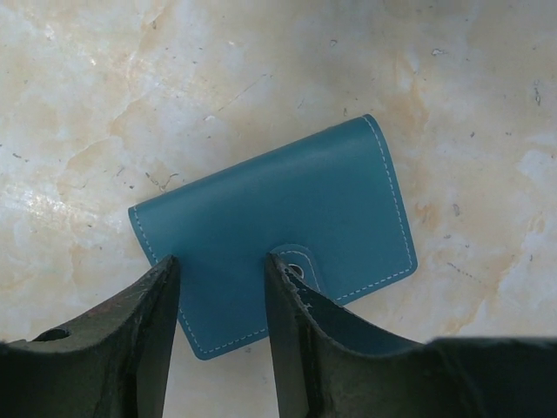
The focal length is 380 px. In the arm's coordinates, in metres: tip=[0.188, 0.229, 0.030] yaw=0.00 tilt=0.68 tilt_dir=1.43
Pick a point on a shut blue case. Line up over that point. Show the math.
Shut blue case: pixel (281, 219)
Going straight down, the gripper lands at: (221, 262)
Error right in the image ~ 0.024 m
Error up in the image ~ 0.018 m
Image right, in the arm's axes = (cos(yaw), sin(yaw)) = (cos(0.00), sin(0.00)) = (1.000, 0.000)
Image up, in the arm's axes = (-sin(yaw), cos(yaw)) = (0.000, 1.000)
Move = error right * image right + error up * image up = 0.024 * (1.000, 0.000) + 0.018 * (0.000, 1.000) = (0.024, 0.018) m
New position = tip + move = (0.188, 0.229) + (0.024, 0.018) = (0.212, 0.247) m
Length of the move = sqrt(0.024**2 + 0.018**2) = 0.030 m
Lined up before the move (within 0.02 m)? 0.030 >= 0.02, so no
